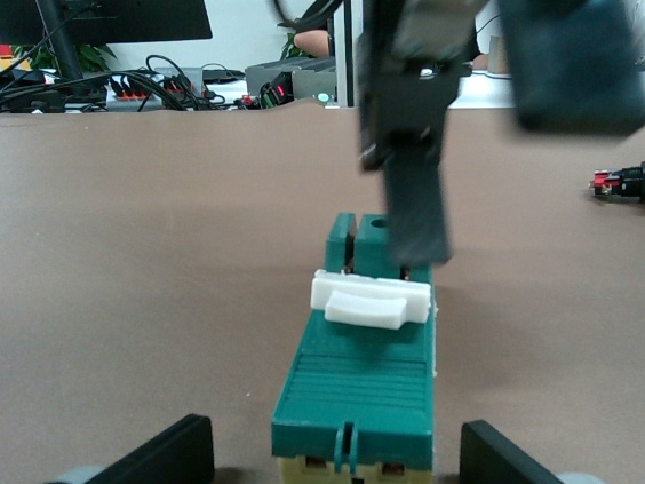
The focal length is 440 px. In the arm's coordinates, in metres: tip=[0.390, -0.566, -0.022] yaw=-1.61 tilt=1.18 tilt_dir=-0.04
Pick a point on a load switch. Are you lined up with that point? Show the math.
Load switch: at (360, 378)
Where the gripper would land if lowered vertically: (341, 424)
Offset right in the image ≈ 0.009 m
Offset up in the image ≈ -0.020 m (measured in the arm's xy plane; from this camera angle, the point appears above the landing spot)
Image right, in the arm's axes = (cos(yaw), sin(yaw)) = (cos(-1.61), sin(-1.61)) = (-0.039, -0.999)
Image up, in the arm's axes = (-sin(yaw), cos(yaw)) = (0.999, -0.039)
Move = offset right × image right + offset up × image up = 0.009 × (-0.039, -0.999) + (-0.020) × (0.999, -0.039) = (-0.020, -0.008) m
Target = tip + move = (0.390, -0.566) + (-0.020, -0.008) = (0.370, -0.574) m
Distance to move = √((-0.020)² + (-0.008)²) = 0.022 m
Lined up (within 0.02 m)? 0.022 ≥ 0.02, so no
